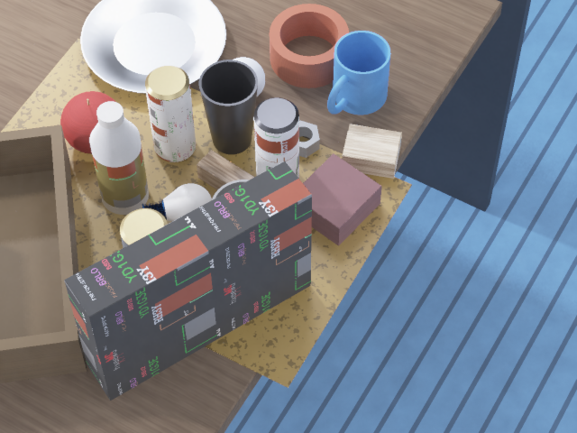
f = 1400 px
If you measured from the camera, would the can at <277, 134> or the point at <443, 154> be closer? The can at <277, 134>
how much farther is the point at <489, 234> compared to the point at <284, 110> Roughly 0.79 m
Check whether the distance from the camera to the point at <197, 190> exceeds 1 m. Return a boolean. True
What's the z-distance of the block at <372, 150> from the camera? Roughly 1.73 m
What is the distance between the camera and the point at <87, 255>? Roughly 1.69 m
